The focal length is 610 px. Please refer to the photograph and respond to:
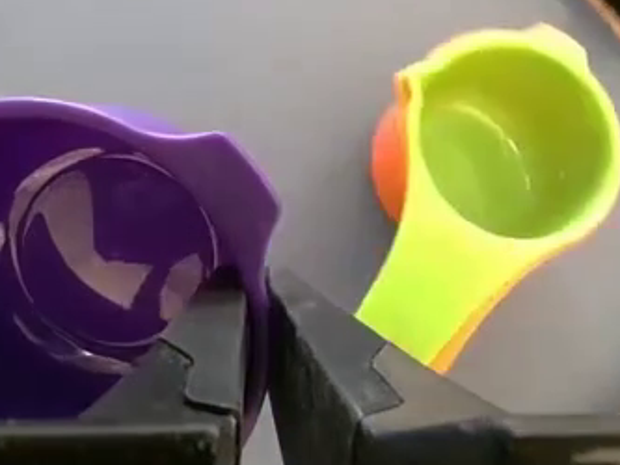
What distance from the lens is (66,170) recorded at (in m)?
0.132

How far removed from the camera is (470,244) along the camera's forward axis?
0.229m

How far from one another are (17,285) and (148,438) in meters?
0.113

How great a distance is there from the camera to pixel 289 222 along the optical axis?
0.276 meters

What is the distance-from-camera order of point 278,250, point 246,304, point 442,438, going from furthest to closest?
point 278,250 > point 246,304 > point 442,438

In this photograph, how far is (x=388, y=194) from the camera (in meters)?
0.273

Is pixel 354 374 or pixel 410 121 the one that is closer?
pixel 354 374

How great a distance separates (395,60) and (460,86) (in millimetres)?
50

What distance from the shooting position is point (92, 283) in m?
0.137

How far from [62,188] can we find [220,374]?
8.6 centimetres

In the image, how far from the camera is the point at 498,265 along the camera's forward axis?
0.756 ft

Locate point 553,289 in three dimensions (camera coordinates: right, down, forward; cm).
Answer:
(11.0, 2.6, 30.0)

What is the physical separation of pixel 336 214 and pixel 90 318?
0.526 feet

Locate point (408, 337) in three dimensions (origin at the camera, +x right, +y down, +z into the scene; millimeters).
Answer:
(34, 37, 226)

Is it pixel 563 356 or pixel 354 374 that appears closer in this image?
pixel 354 374

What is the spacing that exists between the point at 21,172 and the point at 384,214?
7.44 inches

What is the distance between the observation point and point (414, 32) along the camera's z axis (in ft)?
1.006

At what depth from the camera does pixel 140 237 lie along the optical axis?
0.450 feet

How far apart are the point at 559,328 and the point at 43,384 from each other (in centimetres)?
24.1

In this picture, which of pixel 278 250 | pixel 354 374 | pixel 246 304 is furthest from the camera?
pixel 278 250

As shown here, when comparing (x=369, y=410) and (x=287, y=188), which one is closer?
(x=369, y=410)

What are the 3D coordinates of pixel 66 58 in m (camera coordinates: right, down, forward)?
(-0.113, -0.081, 0.262)

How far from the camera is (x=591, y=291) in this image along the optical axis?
0.304m
